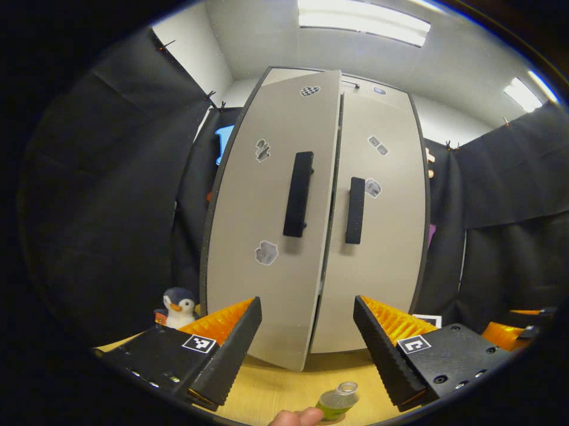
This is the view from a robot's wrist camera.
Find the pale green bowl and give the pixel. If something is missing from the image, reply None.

None

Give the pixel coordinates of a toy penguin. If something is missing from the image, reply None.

<178, 308>

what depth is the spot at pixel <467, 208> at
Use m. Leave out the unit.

0.838

